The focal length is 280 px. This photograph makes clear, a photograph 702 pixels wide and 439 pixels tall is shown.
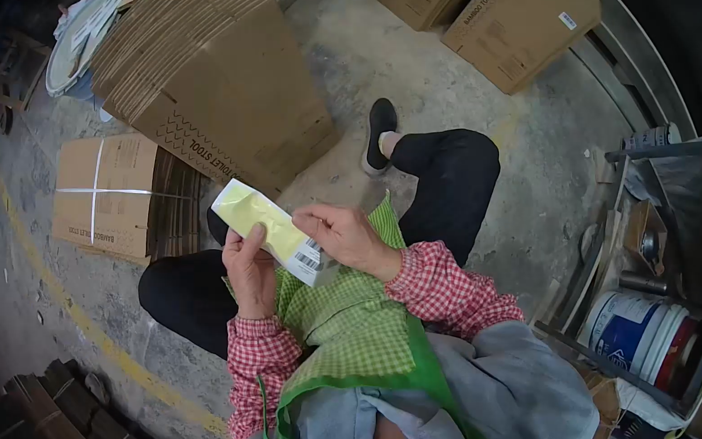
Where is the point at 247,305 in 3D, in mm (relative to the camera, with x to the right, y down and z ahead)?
(-139, 113, 339)

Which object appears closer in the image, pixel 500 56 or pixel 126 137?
pixel 126 137

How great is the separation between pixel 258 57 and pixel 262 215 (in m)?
0.305

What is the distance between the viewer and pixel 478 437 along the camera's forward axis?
0.139 metres

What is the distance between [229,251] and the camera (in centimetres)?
35.7

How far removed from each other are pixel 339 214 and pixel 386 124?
0.554 meters

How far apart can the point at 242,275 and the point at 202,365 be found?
75.7cm

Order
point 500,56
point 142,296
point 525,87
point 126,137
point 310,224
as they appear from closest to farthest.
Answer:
1. point 310,224
2. point 142,296
3. point 126,137
4. point 500,56
5. point 525,87

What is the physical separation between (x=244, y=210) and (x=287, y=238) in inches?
2.64

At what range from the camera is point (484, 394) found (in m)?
0.180

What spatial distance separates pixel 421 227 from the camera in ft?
1.492

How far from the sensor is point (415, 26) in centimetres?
81.1

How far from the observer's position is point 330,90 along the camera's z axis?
0.804 metres

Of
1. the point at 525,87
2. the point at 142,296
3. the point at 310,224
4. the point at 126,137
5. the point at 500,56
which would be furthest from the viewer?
the point at 525,87

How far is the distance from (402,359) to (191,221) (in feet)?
2.499

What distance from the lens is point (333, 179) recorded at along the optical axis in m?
0.823

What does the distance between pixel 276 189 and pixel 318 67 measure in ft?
1.362

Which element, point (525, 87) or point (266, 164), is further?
point (525, 87)

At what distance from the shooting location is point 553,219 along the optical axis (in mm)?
879

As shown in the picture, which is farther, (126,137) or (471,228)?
(126,137)

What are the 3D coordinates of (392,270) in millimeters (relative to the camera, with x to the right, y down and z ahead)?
(50, 62, 331)

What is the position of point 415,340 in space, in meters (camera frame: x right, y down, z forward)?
(0.069, 0.130, 0.275)

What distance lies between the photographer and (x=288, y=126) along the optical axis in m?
0.621
